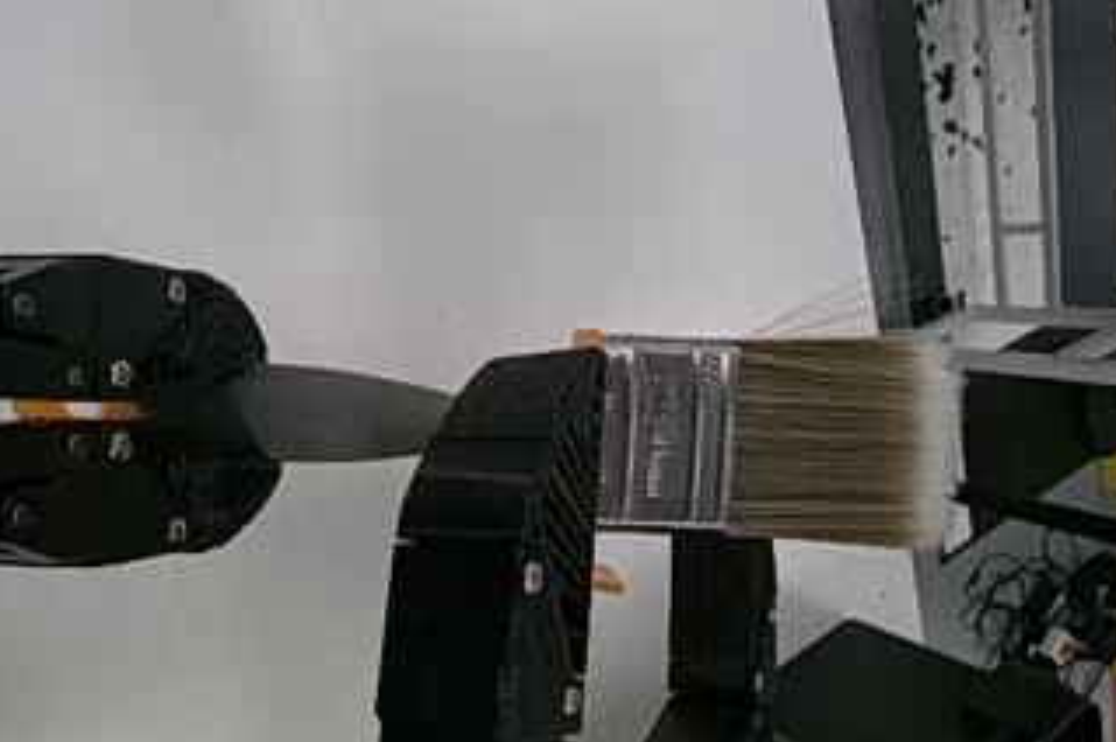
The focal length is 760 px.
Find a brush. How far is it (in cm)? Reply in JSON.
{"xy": [778, 439], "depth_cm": 17.8}
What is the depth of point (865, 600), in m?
0.529
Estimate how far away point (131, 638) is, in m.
0.315
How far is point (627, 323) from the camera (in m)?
0.404
